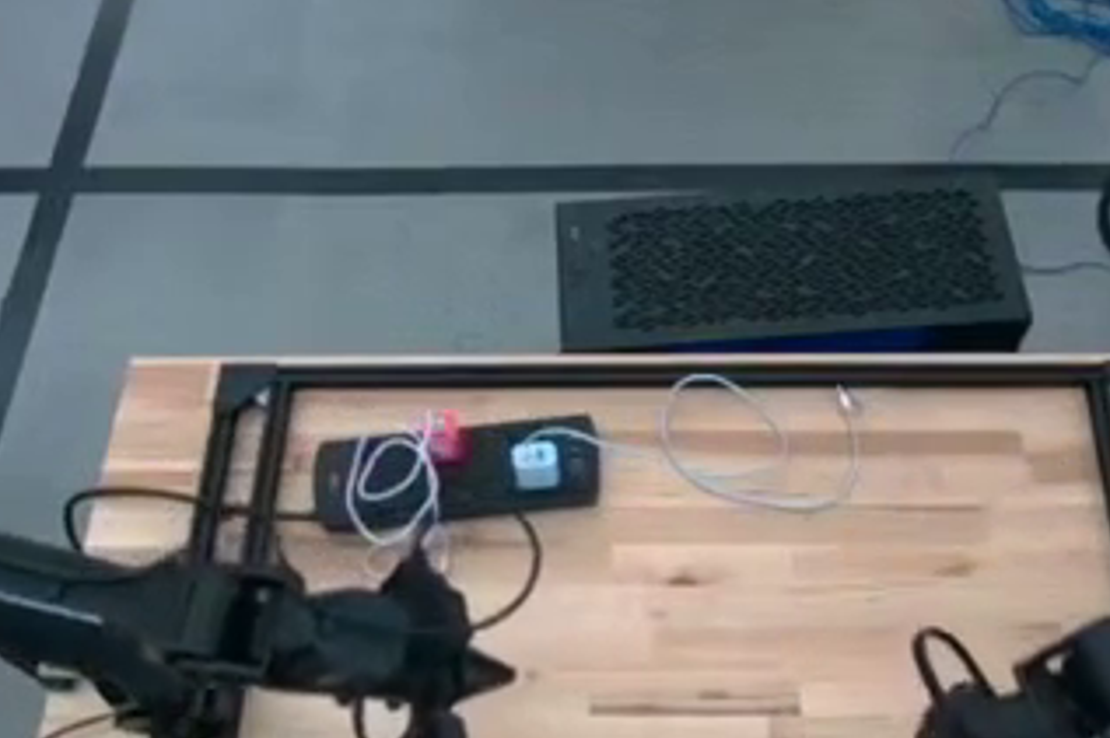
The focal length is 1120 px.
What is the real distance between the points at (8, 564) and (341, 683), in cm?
22.8
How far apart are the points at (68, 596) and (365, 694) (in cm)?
21.1
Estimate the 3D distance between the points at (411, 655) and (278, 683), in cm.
9.3
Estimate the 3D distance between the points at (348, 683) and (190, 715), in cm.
20.0
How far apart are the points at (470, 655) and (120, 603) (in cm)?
26.2
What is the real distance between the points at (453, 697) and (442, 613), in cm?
8.5
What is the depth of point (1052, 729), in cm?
72.7
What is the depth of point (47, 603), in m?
0.723
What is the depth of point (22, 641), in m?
0.827
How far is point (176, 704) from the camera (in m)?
0.903
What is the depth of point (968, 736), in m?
0.721
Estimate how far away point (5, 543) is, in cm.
72.2
